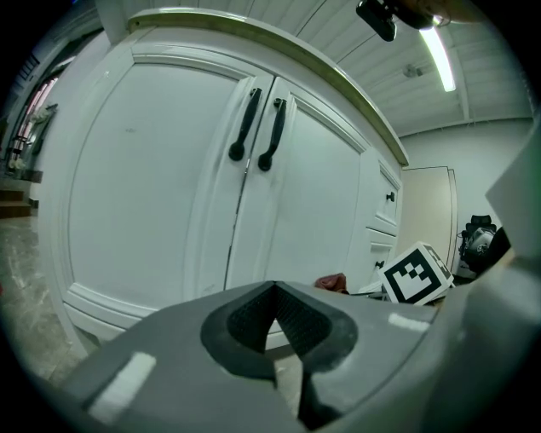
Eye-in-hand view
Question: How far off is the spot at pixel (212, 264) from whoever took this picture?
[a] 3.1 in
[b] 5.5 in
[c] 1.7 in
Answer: b

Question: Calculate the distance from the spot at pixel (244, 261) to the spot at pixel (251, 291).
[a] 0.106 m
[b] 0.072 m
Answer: b

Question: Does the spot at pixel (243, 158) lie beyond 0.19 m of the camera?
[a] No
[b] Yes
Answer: a

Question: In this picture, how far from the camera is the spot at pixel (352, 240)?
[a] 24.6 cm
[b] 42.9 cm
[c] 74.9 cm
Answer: a

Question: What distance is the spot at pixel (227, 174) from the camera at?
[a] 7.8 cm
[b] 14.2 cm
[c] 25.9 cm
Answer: b

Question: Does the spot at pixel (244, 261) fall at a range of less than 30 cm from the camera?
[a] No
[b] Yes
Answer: b

